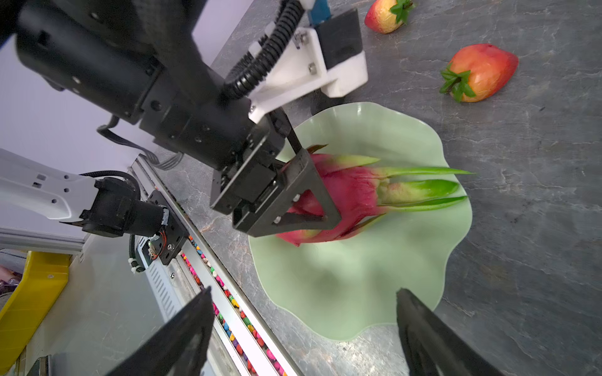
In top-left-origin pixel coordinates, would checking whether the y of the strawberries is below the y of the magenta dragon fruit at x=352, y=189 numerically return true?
Yes
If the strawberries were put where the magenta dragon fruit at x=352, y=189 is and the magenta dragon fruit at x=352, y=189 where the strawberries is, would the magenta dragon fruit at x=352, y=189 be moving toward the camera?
No
